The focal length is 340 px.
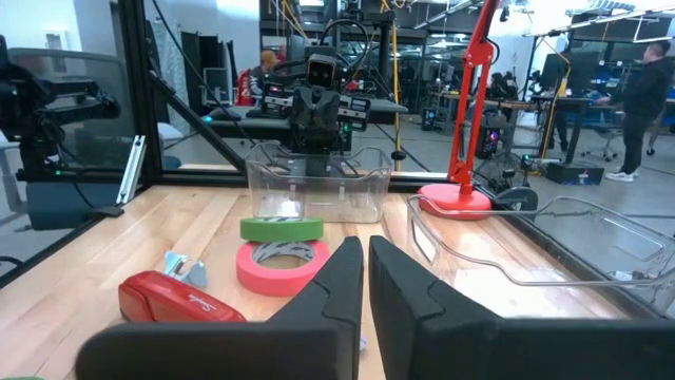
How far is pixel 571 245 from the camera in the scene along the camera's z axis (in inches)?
23.29

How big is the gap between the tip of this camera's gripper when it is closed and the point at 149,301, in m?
0.288

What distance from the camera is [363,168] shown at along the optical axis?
63.5 centimetres

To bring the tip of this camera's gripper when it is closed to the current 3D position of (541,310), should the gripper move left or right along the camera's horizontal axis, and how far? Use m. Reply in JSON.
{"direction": "right", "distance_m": 0.230}

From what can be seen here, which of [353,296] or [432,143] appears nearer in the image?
[353,296]

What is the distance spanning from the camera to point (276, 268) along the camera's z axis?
440mm

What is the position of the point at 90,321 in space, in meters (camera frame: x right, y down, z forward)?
(-0.247, 0.130, 0.340)

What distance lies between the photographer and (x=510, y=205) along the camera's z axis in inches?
27.07

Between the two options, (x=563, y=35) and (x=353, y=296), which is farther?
(x=563, y=35)

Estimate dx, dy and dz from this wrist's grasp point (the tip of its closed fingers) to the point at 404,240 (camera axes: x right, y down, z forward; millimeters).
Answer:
(100, 58, 441)

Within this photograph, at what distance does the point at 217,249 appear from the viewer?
0.489 m

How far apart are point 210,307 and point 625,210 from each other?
4.235 meters

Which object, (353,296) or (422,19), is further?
(422,19)

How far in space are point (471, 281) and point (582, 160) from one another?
5275 millimetres

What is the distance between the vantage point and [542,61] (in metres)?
4.707

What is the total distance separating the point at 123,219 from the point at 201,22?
5.580 meters

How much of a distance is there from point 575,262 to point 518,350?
0.557m

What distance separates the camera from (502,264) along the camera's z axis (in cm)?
49.3

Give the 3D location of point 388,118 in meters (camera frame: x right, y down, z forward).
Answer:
(0.195, -0.271, 1.258)

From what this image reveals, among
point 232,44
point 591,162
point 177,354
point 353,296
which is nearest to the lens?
point 177,354

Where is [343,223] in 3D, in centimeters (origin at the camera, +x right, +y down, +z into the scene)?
(1.4, 5.4, 59.9)

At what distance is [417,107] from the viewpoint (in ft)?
19.844

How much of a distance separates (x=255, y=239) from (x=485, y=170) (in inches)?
105.44

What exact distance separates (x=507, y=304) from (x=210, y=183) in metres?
0.616

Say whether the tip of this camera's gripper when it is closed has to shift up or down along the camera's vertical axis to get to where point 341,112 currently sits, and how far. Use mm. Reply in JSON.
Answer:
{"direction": "up", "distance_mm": 154}

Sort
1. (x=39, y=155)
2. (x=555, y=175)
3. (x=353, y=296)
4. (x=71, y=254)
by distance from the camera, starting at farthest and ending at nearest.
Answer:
(x=555, y=175) → (x=39, y=155) → (x=71, y=254) → (x=353, y=296)

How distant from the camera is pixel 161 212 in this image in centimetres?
60.7
